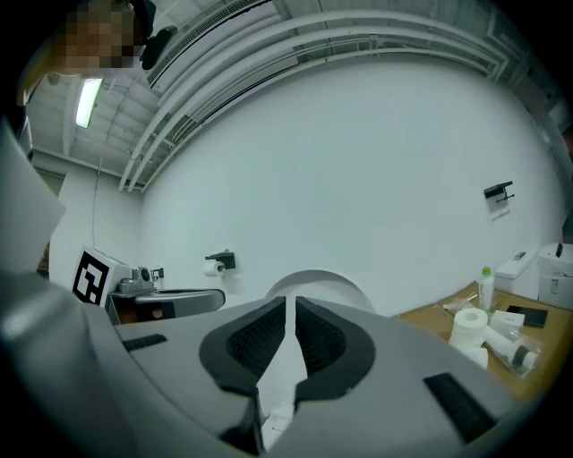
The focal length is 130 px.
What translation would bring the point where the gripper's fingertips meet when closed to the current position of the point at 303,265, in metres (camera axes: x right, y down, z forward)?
(0.079, 0.114, 0.524)

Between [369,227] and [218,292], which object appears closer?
[218,292]

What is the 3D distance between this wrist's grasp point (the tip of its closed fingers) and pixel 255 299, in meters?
0.705

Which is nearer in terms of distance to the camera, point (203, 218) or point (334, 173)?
point (334, 173)

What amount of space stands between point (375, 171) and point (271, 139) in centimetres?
66.0

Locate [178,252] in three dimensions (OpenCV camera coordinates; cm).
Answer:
(-99.3, 20.3, 102.0)

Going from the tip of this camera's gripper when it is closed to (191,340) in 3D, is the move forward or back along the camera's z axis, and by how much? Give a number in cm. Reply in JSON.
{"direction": "back", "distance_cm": 6.7}

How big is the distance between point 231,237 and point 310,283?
61.3cm

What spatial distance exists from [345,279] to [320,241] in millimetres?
309

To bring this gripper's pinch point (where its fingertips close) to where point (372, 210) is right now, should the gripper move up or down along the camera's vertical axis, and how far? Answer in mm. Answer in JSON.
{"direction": "up", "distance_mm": 142}

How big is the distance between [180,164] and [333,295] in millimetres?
1913

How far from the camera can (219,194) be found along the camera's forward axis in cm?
88.8

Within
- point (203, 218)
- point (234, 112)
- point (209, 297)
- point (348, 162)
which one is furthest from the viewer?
point (234, 112)

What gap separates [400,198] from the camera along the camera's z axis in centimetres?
50.5

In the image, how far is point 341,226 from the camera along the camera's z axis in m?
0.589

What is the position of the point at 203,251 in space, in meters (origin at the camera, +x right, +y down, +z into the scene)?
(-0.616, 0.157, 0.887)

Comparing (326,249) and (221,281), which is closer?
(326,249)

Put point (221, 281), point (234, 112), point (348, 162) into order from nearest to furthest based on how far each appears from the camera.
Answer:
point (348, 162), point (221, 281), point (234, 112)

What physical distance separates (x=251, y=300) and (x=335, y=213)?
654 millimetres

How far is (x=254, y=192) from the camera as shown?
780 millimetres

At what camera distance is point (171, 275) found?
1.053 metres

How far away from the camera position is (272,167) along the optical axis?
75.8 cm

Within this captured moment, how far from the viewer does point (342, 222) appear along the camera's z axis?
590 mm

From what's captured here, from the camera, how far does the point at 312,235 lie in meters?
0.631

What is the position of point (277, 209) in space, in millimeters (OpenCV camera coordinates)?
(-58, -110, 713)

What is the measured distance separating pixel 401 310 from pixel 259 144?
124.4 cm

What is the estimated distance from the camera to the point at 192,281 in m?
0.915
